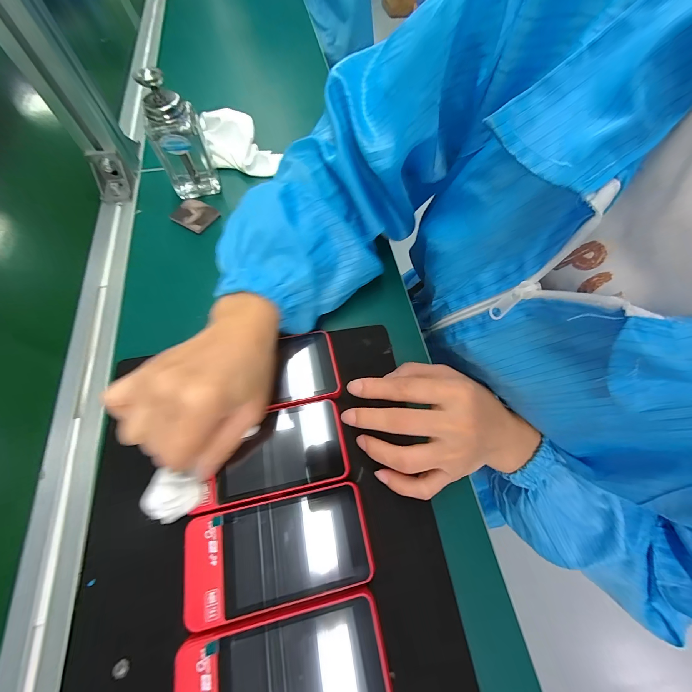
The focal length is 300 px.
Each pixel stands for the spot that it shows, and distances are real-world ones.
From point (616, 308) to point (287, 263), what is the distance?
0.650 ft

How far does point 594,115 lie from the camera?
135 mm

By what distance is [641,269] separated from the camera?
155 mm

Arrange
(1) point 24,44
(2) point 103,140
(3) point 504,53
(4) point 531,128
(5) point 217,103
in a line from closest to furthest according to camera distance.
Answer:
(4) point 531,128 → (3) point 504,53 → (1) point 24,44 → (2) point 103,140 → (5) point 217,103

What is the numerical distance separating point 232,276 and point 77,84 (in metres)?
0.31

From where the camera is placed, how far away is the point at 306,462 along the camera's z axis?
47.0 cm

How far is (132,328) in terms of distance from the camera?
0.35m

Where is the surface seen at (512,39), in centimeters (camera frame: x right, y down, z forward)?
(9.2, -16.9, 16.3)

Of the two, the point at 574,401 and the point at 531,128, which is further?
the point at 574,401

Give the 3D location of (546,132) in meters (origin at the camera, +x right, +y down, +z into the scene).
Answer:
(0.100, -0.107, 0.147)

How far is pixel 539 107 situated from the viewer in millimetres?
147

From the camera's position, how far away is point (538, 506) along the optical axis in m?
0.24

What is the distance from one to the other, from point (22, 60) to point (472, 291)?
1.527 ft

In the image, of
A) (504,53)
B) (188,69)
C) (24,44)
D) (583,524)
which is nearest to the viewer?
(504,53)

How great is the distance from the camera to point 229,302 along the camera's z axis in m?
0.22

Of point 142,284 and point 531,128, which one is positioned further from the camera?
point 142,284

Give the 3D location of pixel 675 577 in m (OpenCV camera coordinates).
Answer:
(0.246, 0.172, 0.221)

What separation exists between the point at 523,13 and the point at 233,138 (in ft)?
1.11

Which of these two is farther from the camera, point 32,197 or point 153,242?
point 32,197

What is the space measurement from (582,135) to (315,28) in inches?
45.54

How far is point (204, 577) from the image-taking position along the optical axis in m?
0.19

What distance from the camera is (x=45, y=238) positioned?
1462 millimetres

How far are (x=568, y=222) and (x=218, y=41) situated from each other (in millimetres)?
826
